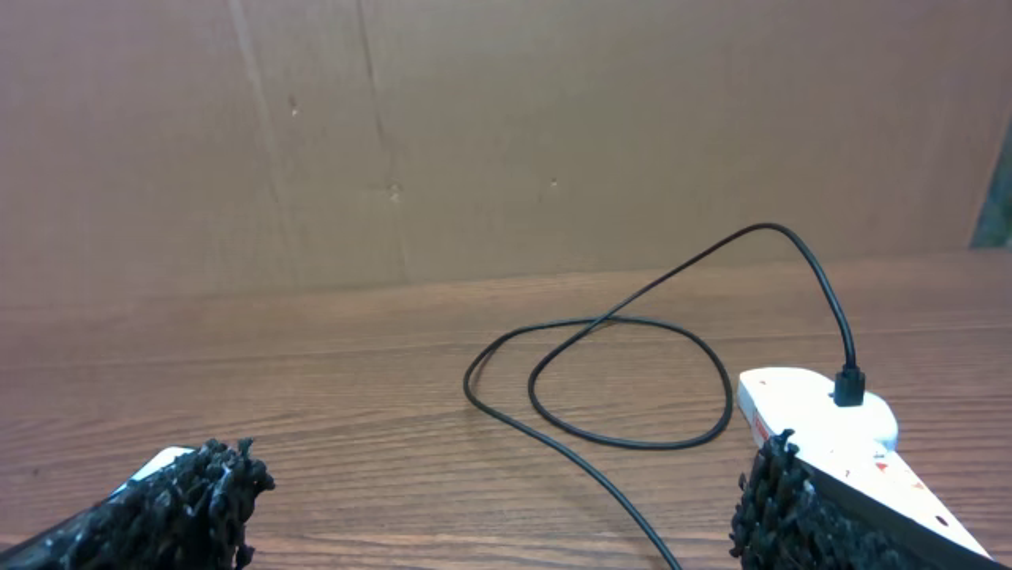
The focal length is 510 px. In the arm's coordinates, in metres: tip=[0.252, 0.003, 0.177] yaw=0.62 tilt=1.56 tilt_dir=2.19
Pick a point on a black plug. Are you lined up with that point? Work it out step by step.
Black plug: pixel (848, 393)
Where the gripper would land, going straight down: below the image
Gap right in the image ≈ 0.183 m
Gap up in the image ≈ 0.165 m
Image right, in the arm's axes = (cos(yaw), sin(yaw)) = (cos(0.62), sin(0.62)) = (0.814, 0.581)
Image up, in the arm's axes = (-sin(yaw), cos(yaw)) = (-0.581, 0.814)
Move = gap right × image right + gap up × image up = 0.183 × (0.814, 0.581) + 0.165 × (-0.581, 0.814) = (0.053, 0.241) m
New position = tip + move = (0.252, 0.003) + (0.053, 0.241) = (0.305, 0.244) m
Length of the move = √(0.053² + 0.241²) = 0.247 m
Lined up (within 0.02 m)? 0.247 ≥ 0.02, so no
